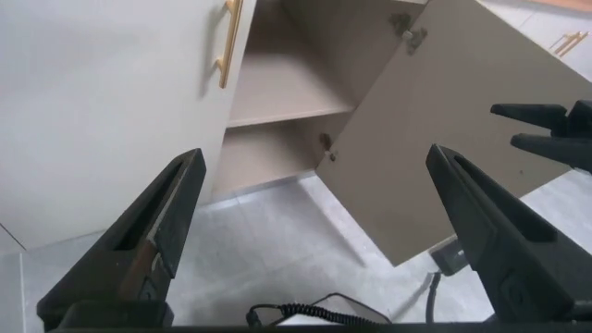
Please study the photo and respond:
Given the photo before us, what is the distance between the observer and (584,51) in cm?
108.3

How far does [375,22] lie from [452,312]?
0.982m

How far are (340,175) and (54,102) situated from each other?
27.27 inches

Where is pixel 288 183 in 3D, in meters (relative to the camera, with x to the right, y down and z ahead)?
(-0.025, 0.047, 1.117)

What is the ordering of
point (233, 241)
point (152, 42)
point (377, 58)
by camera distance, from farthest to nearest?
point (233, 241), point (377, 58), point (152, 42)

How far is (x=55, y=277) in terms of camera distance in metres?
0.703

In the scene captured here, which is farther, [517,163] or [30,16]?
[517,163]

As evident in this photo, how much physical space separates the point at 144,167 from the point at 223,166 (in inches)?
11.80

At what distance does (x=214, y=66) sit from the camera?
18.12 inches

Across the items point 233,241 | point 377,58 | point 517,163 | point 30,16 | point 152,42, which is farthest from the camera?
point 233,241

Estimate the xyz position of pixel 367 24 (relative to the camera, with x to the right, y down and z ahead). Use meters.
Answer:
(0.171, -0.343, 0.700)

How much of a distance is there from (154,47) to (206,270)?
638 mm

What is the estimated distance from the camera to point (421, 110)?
0.647 m

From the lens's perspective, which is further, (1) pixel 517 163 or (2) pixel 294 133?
(2) pixel 294 133

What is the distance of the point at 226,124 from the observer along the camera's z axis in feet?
1.934

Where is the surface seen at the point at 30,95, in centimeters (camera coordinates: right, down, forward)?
(-32.4, -9.2, 36.5)

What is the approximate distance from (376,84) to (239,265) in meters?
0.625

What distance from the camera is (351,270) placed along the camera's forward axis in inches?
39.69

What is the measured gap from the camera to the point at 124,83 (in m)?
0.410

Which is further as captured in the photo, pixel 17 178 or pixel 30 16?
pixel 17 178

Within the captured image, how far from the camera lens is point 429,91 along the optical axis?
0.620 meters

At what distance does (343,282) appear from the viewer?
0.972 meters

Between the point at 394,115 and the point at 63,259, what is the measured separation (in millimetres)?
874
